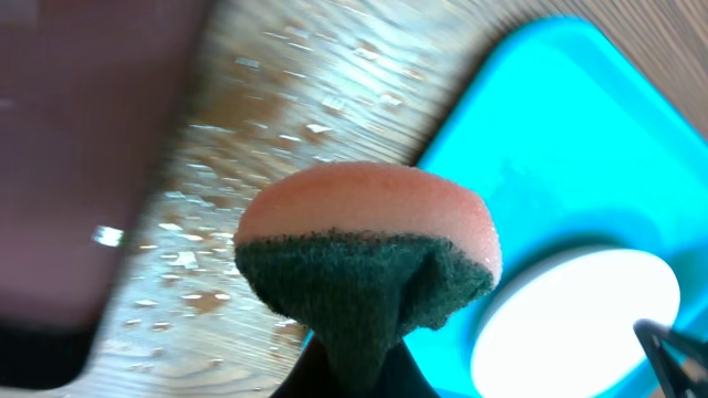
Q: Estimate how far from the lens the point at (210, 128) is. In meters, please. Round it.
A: Approximately 0.19 meters.
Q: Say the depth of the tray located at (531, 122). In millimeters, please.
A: Close to 234 millimeters.
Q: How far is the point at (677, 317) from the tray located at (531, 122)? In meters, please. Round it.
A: I get 0.32 meters.
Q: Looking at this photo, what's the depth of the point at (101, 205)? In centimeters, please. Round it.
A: 19 centimeters or so.
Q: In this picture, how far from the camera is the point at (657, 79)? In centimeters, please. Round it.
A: That's 25 centimeters.
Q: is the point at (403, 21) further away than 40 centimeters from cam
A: no
